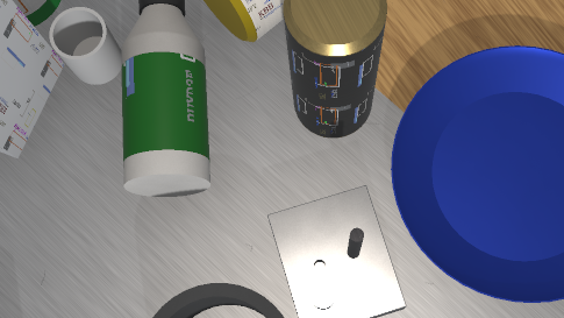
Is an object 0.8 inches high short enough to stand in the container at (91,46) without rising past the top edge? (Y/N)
Y.
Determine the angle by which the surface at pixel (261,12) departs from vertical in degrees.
~22°.
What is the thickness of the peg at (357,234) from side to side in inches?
~0.3 inches.
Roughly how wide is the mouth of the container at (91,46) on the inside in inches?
~1.2 inches.
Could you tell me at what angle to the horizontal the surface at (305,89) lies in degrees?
~90°.
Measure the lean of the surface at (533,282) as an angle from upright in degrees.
~69°.
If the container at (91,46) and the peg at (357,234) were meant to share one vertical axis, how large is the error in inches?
~8.8 inches.
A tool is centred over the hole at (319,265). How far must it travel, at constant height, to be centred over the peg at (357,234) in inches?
~0.9 inches.
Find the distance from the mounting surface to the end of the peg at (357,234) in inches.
~2.2 inches.
